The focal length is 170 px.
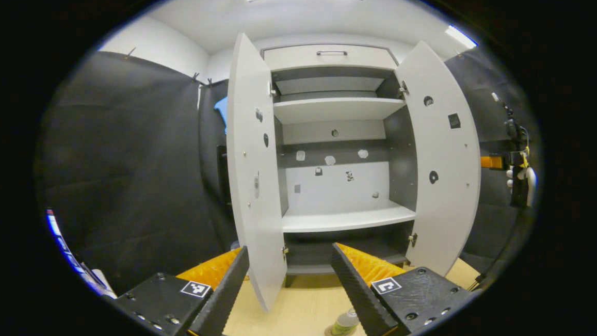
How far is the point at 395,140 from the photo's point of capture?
58.5cm

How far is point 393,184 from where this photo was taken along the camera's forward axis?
0.637 meters

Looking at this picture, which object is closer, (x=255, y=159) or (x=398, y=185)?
(x=255, y=159)

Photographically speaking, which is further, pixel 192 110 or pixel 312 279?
pixel 192 110

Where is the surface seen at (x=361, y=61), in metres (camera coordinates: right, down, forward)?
(0.223, -0.421, 0.429)

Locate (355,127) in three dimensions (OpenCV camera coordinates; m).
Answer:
(0.261, -0.212, 0.700)

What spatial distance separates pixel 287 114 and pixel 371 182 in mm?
495

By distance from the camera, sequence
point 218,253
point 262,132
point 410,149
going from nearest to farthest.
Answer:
point 262,132
point 410,149
point 218,253

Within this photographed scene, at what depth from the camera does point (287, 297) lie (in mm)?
421

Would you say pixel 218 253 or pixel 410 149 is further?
pixel 218 253

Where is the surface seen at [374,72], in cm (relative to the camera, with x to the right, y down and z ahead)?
(28.5, -40.5, 46.9)

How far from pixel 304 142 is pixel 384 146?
37.9 cm

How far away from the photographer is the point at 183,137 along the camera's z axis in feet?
2.627

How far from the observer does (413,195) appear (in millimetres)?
458

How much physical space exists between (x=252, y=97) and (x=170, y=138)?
74.9cm

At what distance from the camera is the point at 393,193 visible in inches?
24.89

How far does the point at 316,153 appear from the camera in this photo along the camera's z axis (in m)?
0.719

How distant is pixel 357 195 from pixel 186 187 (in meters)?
0.935

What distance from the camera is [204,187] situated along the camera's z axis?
0.968 metres

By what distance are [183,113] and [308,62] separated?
0.812 meters

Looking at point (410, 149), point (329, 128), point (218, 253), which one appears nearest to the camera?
point (410, 149)

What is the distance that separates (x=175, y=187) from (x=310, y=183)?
2.445 feet

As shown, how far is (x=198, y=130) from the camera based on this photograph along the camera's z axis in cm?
93.5
